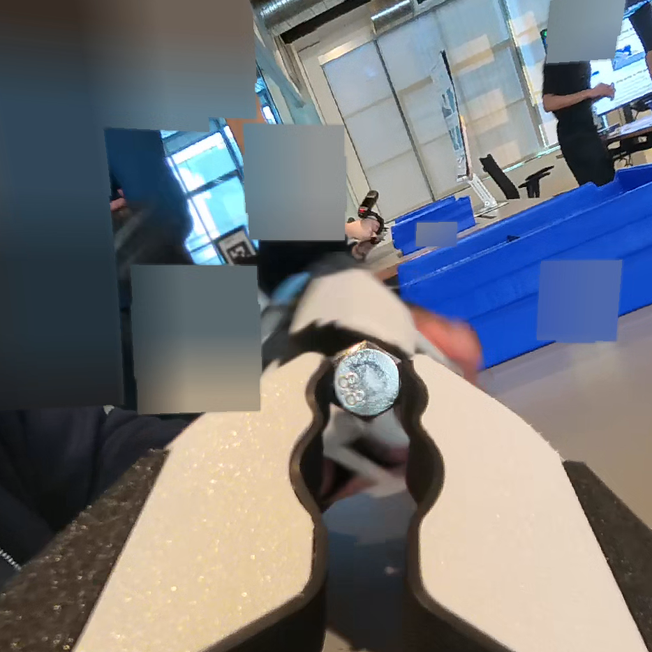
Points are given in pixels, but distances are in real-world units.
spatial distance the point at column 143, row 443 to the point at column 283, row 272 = 188 millimeters
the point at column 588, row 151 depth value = 3011 millimeters
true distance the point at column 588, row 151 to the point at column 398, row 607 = 3239 millimeters
